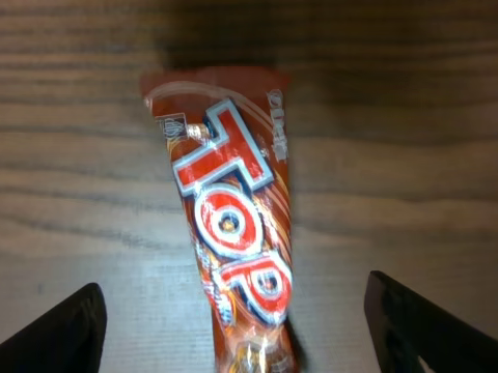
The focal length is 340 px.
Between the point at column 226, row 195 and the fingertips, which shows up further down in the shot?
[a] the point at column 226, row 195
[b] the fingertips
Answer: [b] the fingertips
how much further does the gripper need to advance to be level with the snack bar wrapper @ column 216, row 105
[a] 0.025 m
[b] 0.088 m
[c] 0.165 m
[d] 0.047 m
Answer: [d] 0.047 m
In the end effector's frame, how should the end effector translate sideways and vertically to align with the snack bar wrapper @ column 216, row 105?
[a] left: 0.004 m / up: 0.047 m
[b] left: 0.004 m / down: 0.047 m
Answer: [a] left: 0.004 m / up: 0.047 m
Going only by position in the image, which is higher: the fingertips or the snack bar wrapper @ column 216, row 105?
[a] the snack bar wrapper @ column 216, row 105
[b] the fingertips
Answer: [a] the snack bar wrapper @ column 216, row 105
